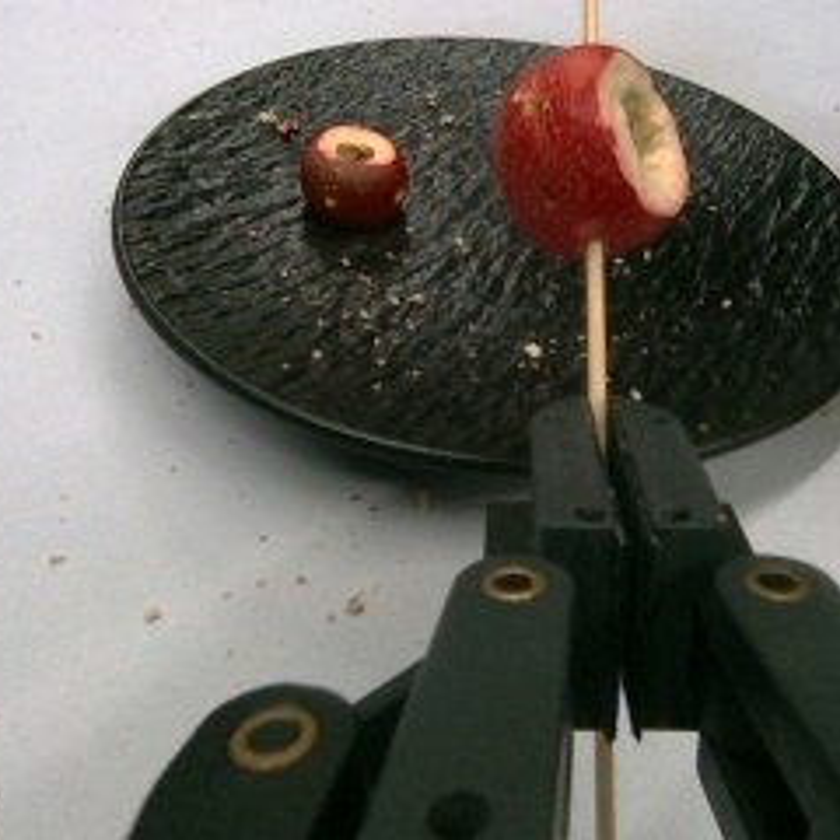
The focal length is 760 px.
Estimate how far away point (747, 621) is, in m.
0.064
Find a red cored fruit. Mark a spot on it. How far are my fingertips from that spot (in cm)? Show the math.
Where the fingertips would meet: pixel (586, 471), depth: about 11.4 cm
Red cored fruit: pixel (355, 166), depth: about 20.5 cm
Forward = object depth - fingertip depth = 20.5 - 11.4 = 9.1 cm
Right of the fingertips: about -5.5 cm
Down from the fingertips: about -7.6 cm
Total distance = sqrt(forward^2 + right^2 + down^2) = sqrt(9.1^2 + (-5.5)^2 + (-7.6)^2) = 13.1 cm
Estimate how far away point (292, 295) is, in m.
0.187
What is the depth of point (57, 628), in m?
0.137
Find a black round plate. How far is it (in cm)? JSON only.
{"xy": [393, 334], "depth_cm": 18.3}
